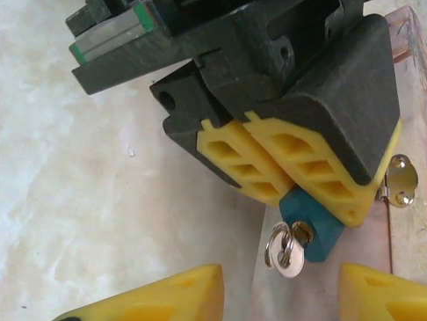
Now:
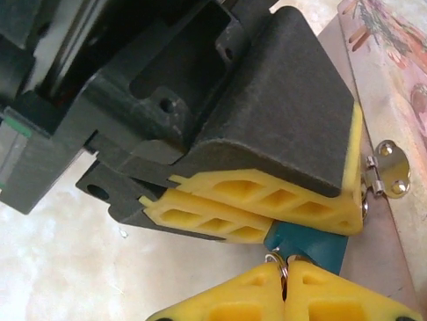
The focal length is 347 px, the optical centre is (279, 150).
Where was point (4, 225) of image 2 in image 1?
[28, 105]
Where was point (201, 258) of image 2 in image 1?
[193, 198]
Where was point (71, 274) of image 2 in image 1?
[76, 171]
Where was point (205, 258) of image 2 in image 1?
[196, 200]
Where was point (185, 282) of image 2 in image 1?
[173, 214]
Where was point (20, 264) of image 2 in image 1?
[34, 145]
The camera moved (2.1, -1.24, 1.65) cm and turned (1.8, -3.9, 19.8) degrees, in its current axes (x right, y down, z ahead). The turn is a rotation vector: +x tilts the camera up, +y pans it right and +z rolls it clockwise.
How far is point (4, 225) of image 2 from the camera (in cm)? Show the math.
In image 1: (28, 105)
Lens distortion: small
Without the rotation = (28, 105) rotated by (-1.8, 3.9, -19.8) degrees = (63, 197)
Disparity in x = 63 - 4 = 59 px
Pixels from centre = 63 - 279 = -216 px
Depth = (focal length * move right - pixels from centre * move ahead) / disparity = (347 * 2.1 - (-216) * 1.65) / 59 = (728.7 - (-356.4)) / 59 = 1085.1 / 59 = 18.4 cm
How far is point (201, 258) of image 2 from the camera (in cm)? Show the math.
In image 1: (193, 198)
Lens distortion: small
Without the rotation = (193, 198) rotated by (-1.8, 3.9, -19.8) degrees = (240, 230)
Disparity in x = 240 - 201 = 39 px
Pixels from centre = 240 - 279 = -39 px
Depth = (focal length * move right - pixels from centre * move ahead) / disparity = (347 * 2.1 - (-39) * 1.65) / 39 = (728.7 - (-64.35)) / 39 = 793.05 / 39 = 20.3 cm
